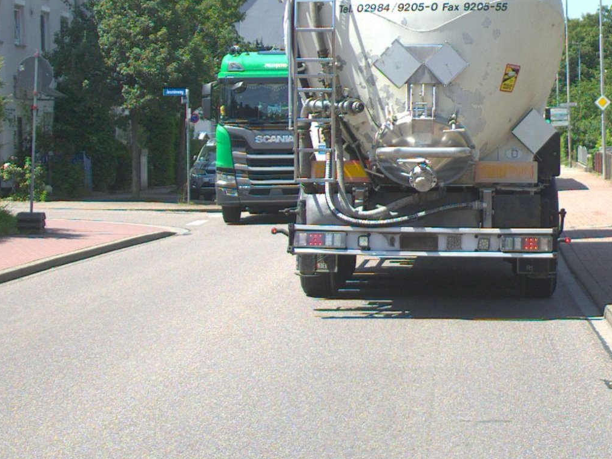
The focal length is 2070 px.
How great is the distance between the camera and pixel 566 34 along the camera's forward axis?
58.5 feet

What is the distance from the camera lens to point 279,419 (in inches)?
458

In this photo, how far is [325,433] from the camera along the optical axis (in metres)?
11.1

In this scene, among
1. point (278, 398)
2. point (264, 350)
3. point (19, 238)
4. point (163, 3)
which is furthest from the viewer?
point (163, 3)

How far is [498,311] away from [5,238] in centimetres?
1387

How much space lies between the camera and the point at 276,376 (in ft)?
45.3

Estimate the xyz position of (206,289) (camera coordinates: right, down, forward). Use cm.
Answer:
(-106, 63, 2216)

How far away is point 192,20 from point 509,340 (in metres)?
36.7

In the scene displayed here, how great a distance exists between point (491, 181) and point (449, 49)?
1351 millimetres

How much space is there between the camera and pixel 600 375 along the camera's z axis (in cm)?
1407

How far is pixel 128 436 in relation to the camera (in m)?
10.9

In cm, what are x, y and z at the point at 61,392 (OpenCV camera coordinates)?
(-153, 101, 1309)

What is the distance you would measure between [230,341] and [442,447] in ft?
18.4

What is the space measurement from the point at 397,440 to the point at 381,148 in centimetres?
746

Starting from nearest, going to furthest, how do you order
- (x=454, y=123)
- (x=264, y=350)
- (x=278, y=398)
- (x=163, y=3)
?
(x=278, y=398), (x=264, y=350), (x=454, y=123), (x=163, y=3)

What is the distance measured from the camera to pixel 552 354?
50.4ft

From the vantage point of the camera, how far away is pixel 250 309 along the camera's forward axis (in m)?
19.3

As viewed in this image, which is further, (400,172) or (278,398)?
(400,172)

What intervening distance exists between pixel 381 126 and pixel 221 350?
3.22 m

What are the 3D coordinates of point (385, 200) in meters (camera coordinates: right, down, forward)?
(0.70, -0.26, 18.22)

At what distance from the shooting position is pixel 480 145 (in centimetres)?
1755

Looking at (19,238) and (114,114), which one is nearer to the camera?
(19,238)

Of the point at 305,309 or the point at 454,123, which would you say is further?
the point at 305,309
